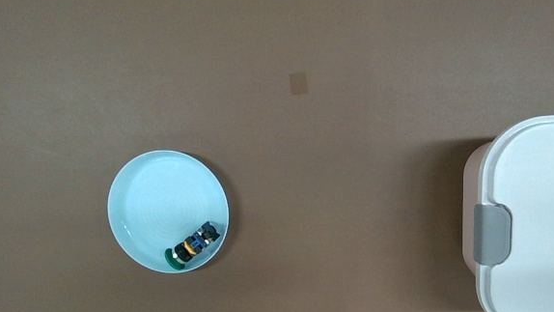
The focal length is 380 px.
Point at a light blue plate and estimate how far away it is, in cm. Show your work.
Pixel: (163, 195)
Endpoints: (167, 151), (167, 272)
Size in pixels = 272 − 151 = 121 px
Real size ≈ 18.1 cm
Distance from the camera = focal length × real size ÷ size in pixels = 380 × 18.1 ÷ 121 = 56.8 cm
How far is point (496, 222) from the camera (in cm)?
38.3
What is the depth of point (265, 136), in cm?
53.8
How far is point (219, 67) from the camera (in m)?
0.527
